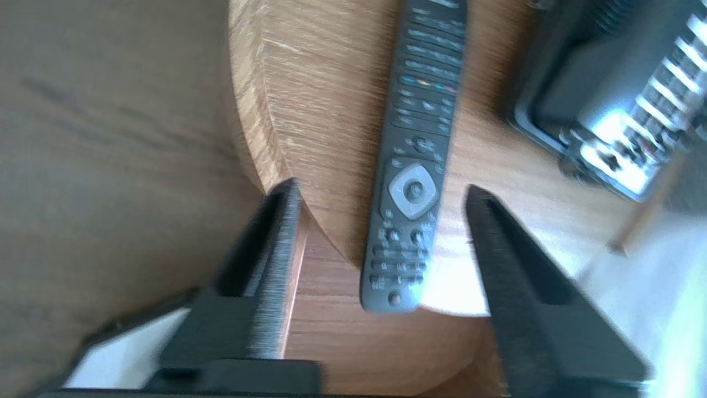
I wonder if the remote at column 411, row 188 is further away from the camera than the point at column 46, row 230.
nope
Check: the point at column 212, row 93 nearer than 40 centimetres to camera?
nope
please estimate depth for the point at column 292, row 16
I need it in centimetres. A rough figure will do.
21 centimetres
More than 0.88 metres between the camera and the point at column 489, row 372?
nope
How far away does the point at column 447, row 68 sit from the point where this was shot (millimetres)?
221 millimetres
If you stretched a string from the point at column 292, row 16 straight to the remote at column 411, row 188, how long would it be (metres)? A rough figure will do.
0.13 metres
